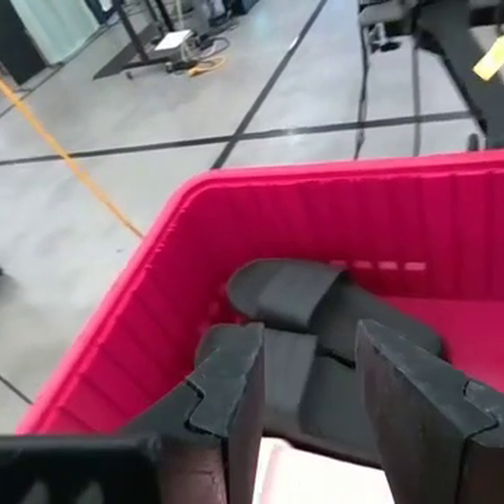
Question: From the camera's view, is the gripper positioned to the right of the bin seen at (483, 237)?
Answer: nope

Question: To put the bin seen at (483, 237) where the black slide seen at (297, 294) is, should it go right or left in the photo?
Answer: left

